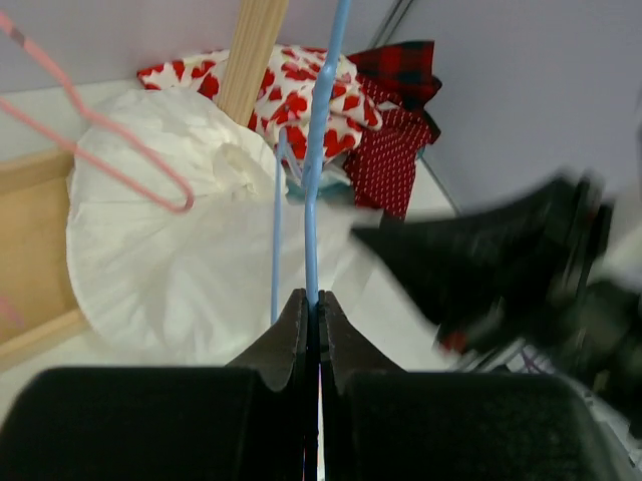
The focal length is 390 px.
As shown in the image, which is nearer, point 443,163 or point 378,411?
point 378,411

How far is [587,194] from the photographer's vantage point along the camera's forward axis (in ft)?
0.596

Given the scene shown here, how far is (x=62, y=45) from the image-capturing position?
1.861ft

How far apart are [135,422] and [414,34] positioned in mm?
992

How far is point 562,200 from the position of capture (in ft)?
0.584

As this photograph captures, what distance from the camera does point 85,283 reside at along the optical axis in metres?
0.445

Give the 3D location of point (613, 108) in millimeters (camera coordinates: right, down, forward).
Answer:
(475, -222, 632)

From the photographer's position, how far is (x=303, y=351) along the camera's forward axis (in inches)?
3.42

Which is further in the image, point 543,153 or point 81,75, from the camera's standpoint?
point 543,153

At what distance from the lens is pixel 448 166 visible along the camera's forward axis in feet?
3.003

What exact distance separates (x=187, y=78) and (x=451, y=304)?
0.663 meters

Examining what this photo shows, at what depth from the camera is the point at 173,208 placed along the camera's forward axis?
474 millimetres

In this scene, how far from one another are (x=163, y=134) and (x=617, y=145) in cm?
70.7

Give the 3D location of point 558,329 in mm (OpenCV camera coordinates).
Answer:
(107, 39, 176)

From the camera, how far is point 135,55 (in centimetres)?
64.4

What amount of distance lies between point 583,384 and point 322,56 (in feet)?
2.118

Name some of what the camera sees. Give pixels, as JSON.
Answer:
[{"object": "hanger", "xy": [311, 210]}]

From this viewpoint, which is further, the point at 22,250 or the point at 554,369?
the point at 22,250
